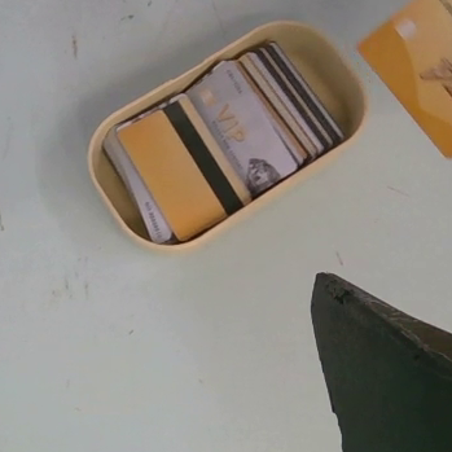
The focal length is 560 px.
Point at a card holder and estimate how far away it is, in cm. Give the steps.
Pixel: (324, 69)
Edges: (108, 207), (349, 66)
Apparent size = sqrt((349 - 108)^2 + (207 - 66)^2) = 279 px
Real size: about 19.1 cm
Distance from the camera = focal length * real size / apparent size = 560 * 19.1 / 279 = 38.3 cm
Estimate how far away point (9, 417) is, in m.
0.361
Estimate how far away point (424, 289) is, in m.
0.383
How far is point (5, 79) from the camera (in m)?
0.418
